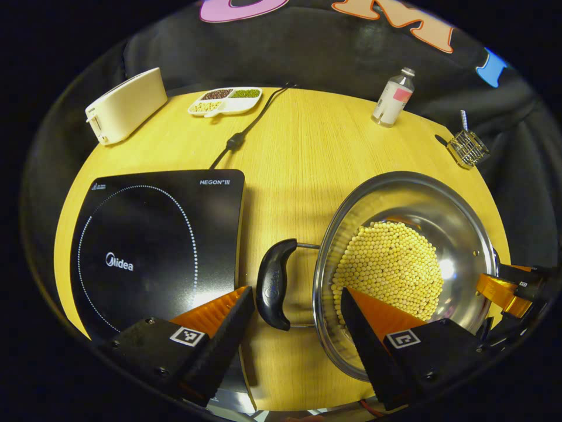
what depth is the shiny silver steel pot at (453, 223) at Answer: Roughly 0.17 metres.
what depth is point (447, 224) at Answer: Roughly 0.18 metres.
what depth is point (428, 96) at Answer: Roughly 0.32 metres.
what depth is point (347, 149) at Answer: Roughly 0.29 metres.
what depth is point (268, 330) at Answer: Roughly 0.16 metres.
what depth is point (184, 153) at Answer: Roughly 0.28 metres.
